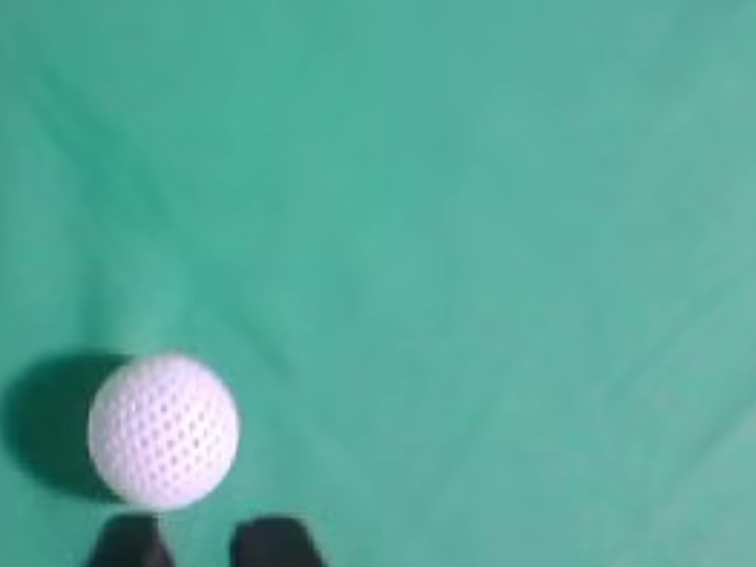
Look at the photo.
Find the true width of the white dimpled ball. I need it in millimetres. Answer in a sentence.
The white dimpled ball is approximately 39mm in width.
From this vantage point, how far off is the white dimpled ball? I need it in millimetres. Answer in a sentence.
From the viewpoint of this photo, the white dimpled ball is 367mm away.
